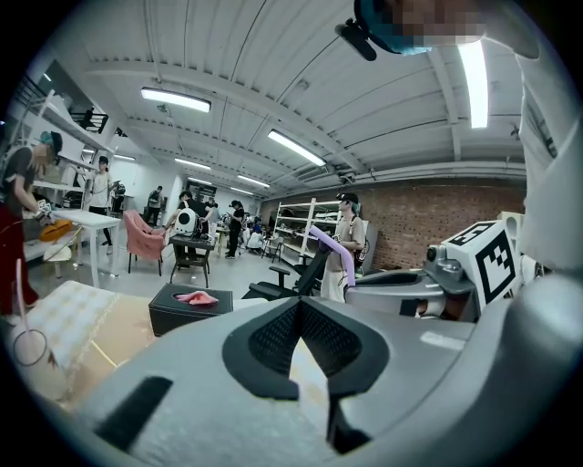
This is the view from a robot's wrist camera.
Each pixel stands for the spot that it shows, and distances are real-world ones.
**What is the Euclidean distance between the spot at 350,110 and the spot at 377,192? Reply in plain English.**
About 5.9 feet.

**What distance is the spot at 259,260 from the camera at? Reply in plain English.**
It's roughly 12.7 feet from the lens.

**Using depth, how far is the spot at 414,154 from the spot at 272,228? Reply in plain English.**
The distance is about 14.6 feet.

